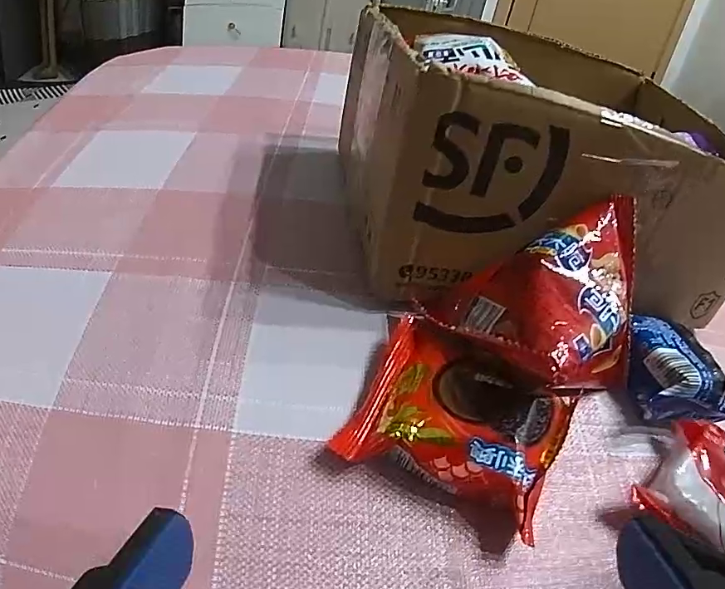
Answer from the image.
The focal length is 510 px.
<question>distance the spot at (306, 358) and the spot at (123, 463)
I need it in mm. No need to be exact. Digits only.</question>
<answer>104</answer>
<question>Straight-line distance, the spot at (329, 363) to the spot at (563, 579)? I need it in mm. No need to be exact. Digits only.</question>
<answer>151</answer>
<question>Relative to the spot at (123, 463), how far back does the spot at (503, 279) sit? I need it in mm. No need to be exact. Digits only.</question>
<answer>43</answer>
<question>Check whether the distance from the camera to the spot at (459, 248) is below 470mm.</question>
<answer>yep</answer>
